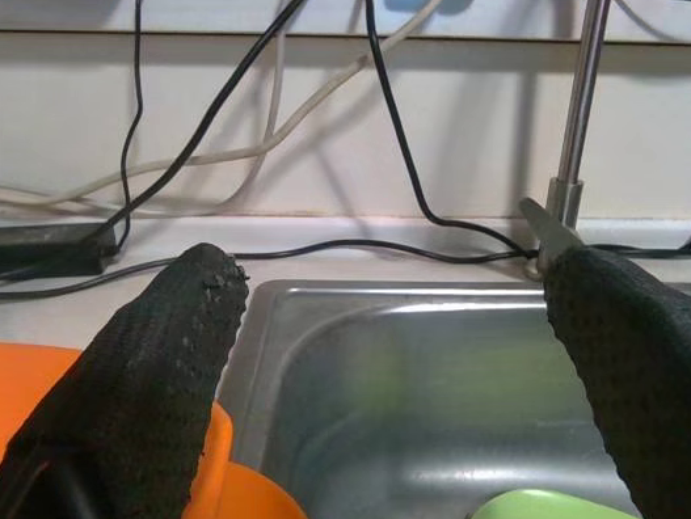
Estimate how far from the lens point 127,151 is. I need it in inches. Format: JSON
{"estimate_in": 18.9}
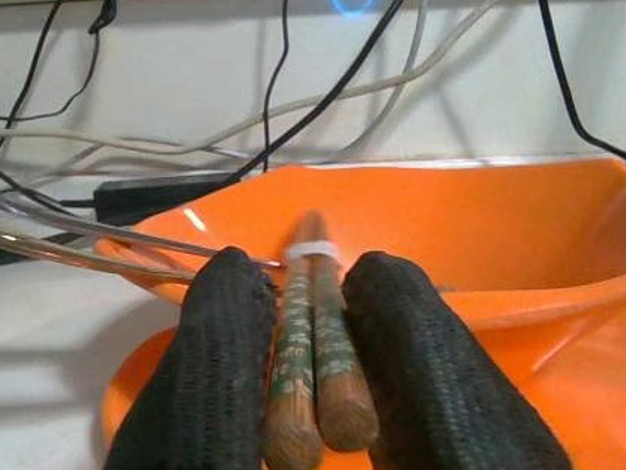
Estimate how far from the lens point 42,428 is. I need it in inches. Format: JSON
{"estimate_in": 8.2}
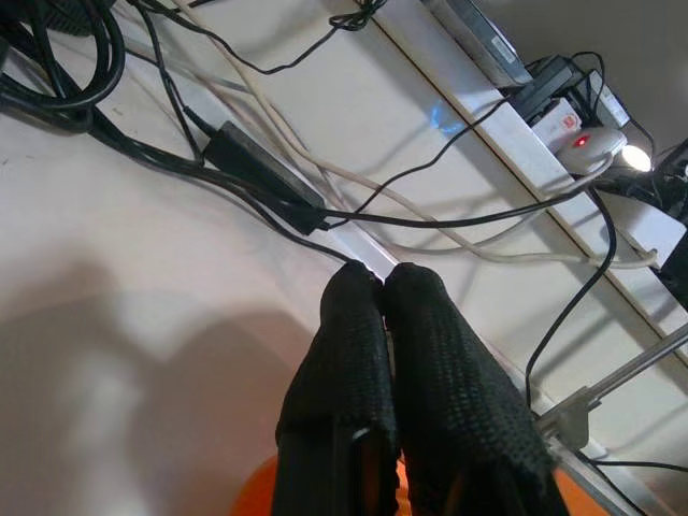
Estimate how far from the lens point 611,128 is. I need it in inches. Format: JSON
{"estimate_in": 19.8}
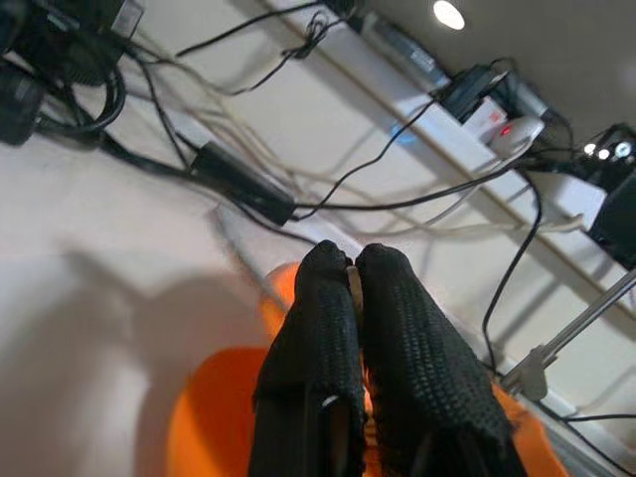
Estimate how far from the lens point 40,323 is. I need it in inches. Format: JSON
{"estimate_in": 6.6}
